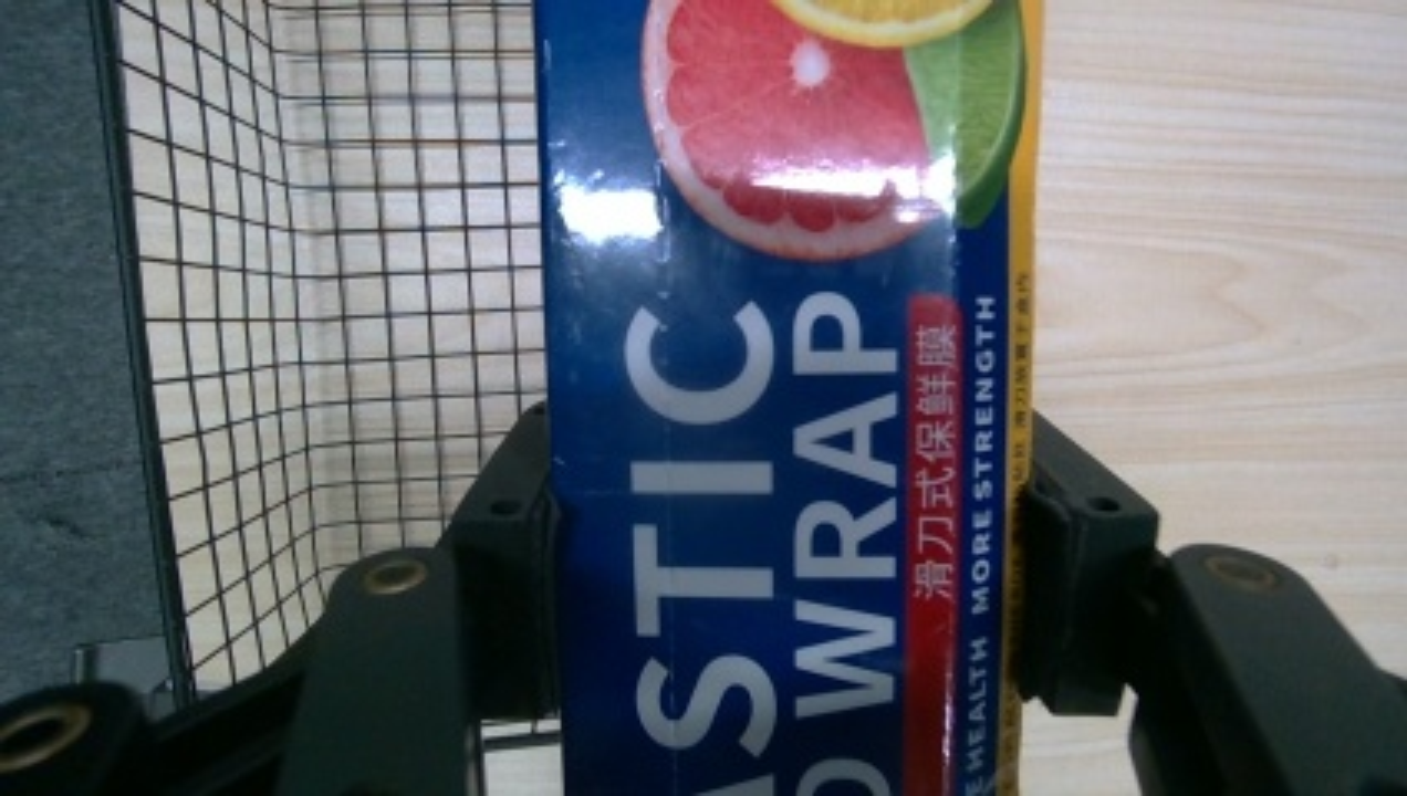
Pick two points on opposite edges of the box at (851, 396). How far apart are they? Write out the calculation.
Real size ≈ 4.6 cm
Opposite edges: (549, 396), (1027, 396)
Size in pixels = 1027 - 549 = 478 px
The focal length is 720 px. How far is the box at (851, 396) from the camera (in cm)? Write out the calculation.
Depth = focal length × real size / size in pixels = 720 × 4.6 / 478 = 6.9 cm
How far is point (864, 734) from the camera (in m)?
0.069
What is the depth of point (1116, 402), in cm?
25.0
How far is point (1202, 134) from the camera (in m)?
0.243
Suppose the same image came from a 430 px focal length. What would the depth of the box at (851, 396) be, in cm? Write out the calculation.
Depth = focal length × real size / size in pixels = 430 × 4.6 / 478 = 4.1 cm
